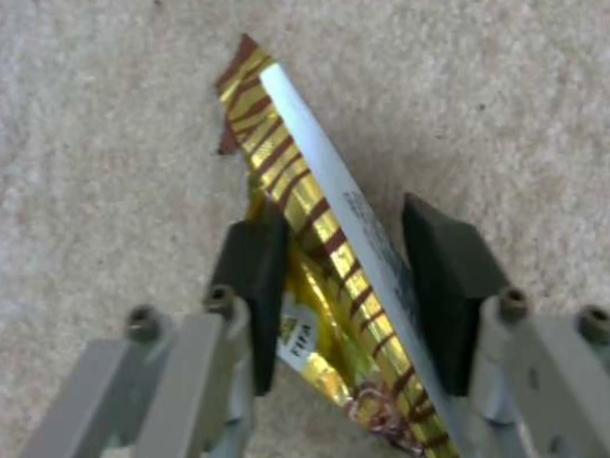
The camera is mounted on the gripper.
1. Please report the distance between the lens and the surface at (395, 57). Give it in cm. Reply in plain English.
The surface at (395, 57) sits about 13.2 cm away.
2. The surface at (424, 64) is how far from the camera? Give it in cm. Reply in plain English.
Depth: 13.1 cm.
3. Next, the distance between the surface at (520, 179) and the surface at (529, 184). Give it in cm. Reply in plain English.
I get 0.3 cm.
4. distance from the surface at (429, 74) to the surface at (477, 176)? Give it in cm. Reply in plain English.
Just about 3.2 cm.
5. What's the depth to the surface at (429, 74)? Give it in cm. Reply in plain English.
Roughly 13.1 cm from the viewpoint.
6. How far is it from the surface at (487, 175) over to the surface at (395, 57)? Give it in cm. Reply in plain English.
Approximately 4.6 cm.
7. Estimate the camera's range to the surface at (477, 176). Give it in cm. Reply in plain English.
About 12.9 cm from the camera.
